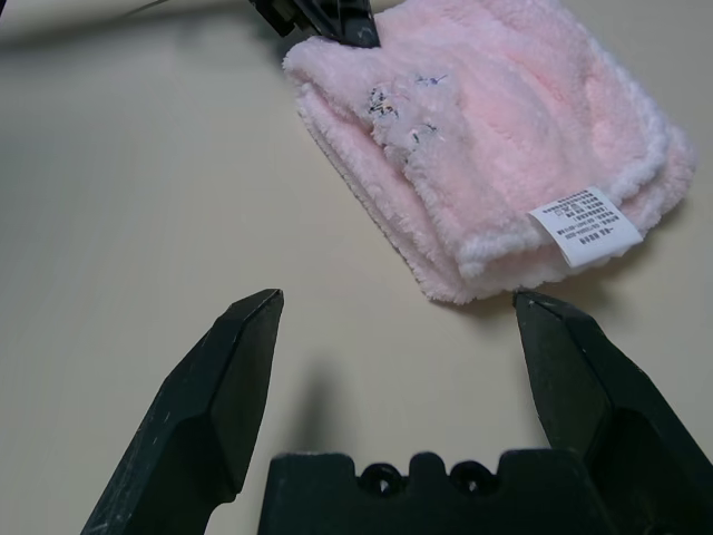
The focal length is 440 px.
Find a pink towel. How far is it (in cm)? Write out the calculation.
Position in the image: (488, 110)
Endpoints: (369, 211), (600, 46)
Size in pixels = √((600 - 369)² + (211 - 46)²) = 284 px
Real size ≈ 13.2 cm
Depth = focal length × real size / size in pixels = 440 × 13.2 / 284 = 20.5 cm
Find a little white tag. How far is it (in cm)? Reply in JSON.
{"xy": [587, 227], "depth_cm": 14.8}
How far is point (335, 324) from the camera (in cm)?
16.3
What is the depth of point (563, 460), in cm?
6.4
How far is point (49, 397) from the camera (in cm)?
14.7
